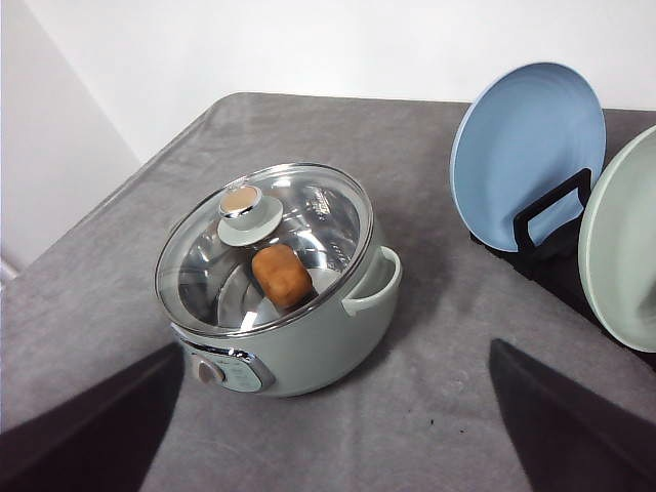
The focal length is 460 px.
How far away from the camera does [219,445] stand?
1.612 feet

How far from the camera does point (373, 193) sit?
0.699 m

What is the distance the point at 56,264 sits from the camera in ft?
2.678

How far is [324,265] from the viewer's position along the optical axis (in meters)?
0.588

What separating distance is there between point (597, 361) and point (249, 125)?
2.511 feet

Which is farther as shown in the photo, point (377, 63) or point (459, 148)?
point (377, 63)

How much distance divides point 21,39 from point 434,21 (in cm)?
118.7

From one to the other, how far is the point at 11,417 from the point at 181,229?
1.149 ft

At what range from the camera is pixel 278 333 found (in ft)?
1.335

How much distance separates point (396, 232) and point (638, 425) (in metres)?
0.551

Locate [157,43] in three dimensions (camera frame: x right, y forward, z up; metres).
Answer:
(-0.435, 1.130, 0.487)

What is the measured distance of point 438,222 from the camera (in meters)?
0.619

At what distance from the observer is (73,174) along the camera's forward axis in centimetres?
149.0

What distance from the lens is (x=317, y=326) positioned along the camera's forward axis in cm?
41.5

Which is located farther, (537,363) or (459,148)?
(459,148)

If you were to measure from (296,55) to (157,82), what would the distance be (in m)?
0.522

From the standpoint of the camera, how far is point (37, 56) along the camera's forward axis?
1325 millimetres

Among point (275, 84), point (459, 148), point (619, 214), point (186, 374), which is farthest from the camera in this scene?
point (275, 84)

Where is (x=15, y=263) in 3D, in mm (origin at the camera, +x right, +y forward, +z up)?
(-978, 1419, -59)

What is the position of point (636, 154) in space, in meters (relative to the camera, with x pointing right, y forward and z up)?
(0.235, 0.367, 0.071)

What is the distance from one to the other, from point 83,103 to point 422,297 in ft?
4.507

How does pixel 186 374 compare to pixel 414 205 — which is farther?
pixel 414 205

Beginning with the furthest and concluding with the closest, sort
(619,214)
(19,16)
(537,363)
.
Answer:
(19,16)
(619,214)
(537,363)
